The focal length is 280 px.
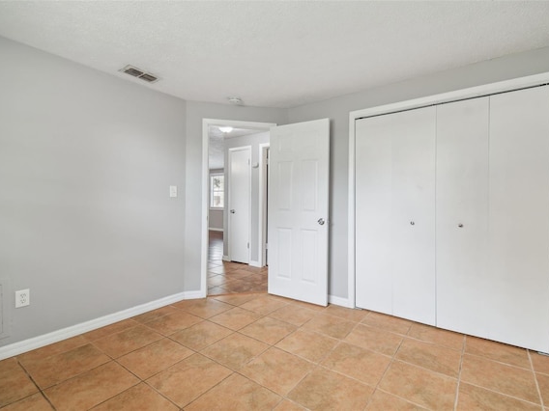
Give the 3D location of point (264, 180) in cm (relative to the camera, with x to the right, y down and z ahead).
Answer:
(-17, -42, 482)

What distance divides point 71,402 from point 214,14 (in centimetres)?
244

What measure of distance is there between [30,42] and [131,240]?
1.74m

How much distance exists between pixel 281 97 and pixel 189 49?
124 centimetres

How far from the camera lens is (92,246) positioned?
252 centimetres

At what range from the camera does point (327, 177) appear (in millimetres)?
3016

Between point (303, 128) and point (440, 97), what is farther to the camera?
point (303, 128)

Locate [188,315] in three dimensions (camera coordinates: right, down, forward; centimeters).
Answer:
(-86, 111, 285)

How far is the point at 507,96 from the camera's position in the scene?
2153mm

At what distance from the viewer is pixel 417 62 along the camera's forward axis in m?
2.31

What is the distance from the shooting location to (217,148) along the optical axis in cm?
704

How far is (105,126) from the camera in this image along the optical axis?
2605 millimetres

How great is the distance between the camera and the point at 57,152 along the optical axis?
2311 millimetres

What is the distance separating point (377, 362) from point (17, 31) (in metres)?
3.41

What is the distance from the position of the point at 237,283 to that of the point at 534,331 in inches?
123

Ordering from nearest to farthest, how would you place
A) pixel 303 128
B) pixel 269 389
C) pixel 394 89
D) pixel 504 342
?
pixel 269 389 → pixel 504 342 → pixel 394 89 → pixel 303 128

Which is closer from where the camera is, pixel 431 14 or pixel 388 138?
pixel 431 14

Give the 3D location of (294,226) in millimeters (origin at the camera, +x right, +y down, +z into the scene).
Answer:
(238, 244, 3271)

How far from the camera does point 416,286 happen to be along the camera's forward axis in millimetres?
2584

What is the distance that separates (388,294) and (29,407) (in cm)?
276

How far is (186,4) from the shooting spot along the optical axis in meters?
1.67

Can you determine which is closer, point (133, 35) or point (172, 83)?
point (133, 35)

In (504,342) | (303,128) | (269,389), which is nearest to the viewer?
(269,389)
